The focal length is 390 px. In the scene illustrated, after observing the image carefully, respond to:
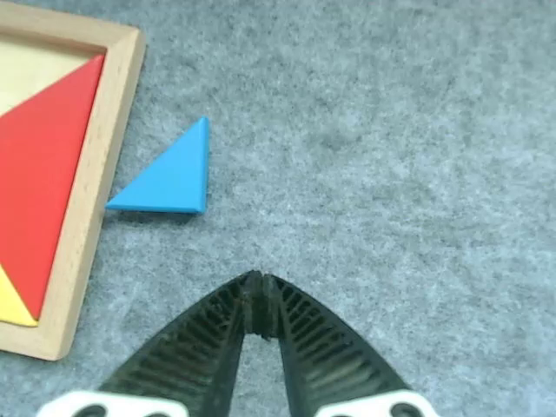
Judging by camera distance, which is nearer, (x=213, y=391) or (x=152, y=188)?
(x=213, y=391)

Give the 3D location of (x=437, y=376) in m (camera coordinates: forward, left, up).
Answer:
(0.141, -0.054, -0.060)

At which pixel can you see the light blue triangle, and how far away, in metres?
[169,179], 0.138 metres

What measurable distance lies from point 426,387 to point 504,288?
45mm

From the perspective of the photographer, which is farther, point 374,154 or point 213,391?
point 374,154

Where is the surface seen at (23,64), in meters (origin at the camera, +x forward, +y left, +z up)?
(0.147, 0.100, 0.054)

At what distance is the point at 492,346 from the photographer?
142mm

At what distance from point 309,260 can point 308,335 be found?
4.9 centimetres

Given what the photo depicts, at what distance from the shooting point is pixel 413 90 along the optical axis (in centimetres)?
14.9

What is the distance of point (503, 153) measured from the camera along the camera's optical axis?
148mm

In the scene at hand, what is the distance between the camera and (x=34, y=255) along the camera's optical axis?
135 millimetres

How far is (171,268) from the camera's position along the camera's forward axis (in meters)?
0.144

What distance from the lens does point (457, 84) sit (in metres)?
0.149

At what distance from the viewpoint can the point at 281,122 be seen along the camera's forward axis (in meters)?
0.148

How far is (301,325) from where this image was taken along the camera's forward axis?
0.330 feet

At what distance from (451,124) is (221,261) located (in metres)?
0.100

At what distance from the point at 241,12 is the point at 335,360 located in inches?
5.14

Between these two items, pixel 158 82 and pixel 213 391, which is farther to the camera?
pixel 158 82
